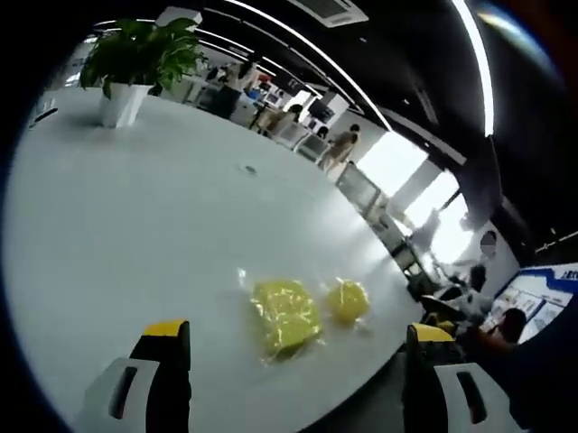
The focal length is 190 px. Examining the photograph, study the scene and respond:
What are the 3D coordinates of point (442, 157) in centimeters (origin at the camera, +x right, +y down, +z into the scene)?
(323.1, -170.1, 312.6)

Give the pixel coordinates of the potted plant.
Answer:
[135,56]

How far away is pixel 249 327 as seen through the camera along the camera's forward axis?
212 mm

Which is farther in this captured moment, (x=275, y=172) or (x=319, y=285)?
(x=275, y=172)

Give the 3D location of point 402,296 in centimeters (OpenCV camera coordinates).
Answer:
(38.0, 23.1, 60.2)

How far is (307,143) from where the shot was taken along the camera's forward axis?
271.6cm

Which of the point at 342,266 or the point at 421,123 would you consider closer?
the point at 342,266

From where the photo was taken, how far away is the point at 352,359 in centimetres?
27.0

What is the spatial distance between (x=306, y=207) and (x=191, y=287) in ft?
1.404

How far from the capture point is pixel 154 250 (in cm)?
19.1

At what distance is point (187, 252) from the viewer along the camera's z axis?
0.225 metres

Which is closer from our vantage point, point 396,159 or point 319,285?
point 319,285

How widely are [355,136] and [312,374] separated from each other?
3.320 m

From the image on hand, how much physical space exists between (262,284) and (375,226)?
2333 mm

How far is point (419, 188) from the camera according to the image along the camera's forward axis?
354.8 cm

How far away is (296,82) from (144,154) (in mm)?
3132

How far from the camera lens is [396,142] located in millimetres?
3917

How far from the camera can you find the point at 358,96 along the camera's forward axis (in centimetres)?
388.0
